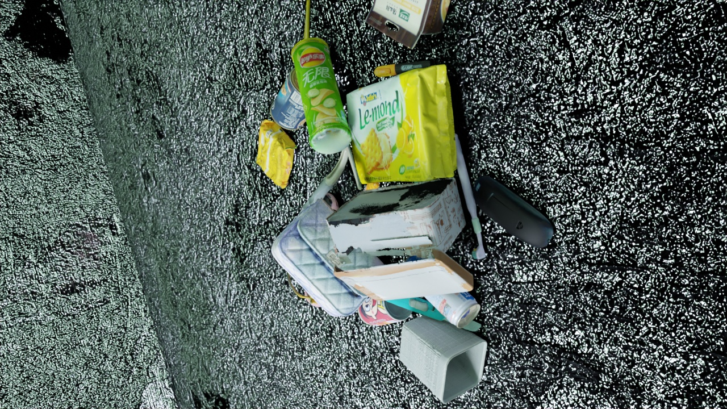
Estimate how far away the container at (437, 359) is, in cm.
84.6
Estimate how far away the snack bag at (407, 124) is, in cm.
81.0
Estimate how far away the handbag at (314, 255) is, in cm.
92.9
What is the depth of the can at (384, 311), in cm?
95.3
